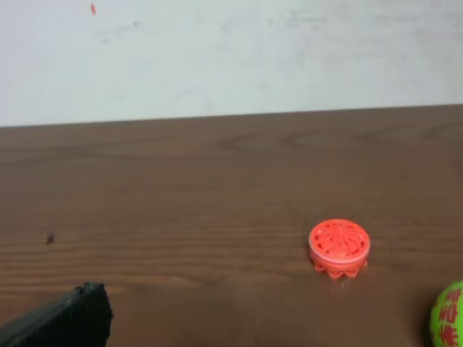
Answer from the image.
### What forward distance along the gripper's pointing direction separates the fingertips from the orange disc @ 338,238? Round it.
The approach-axis offset between the TCP and the orange disc @ 338,238 is 20 centimetres.

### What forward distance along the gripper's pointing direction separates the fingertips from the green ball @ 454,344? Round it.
The approach-axis offset between the TCP and the green ball @ 454,344 is 9 centimetres.

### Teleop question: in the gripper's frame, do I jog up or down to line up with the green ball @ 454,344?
In the gripper's frame, the vertical direction toward the green ball @ 454,344 is down.

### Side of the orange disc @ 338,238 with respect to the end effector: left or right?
Relative to my fingers, the orange disc @ 338,238 is on my right.

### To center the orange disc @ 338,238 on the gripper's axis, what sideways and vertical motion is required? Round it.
The sideways and vertical offset from the gripper's axis to the orange disc @ 338,238 is 5 centimetres to the right and 13 centimetres down.

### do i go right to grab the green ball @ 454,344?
Yes.

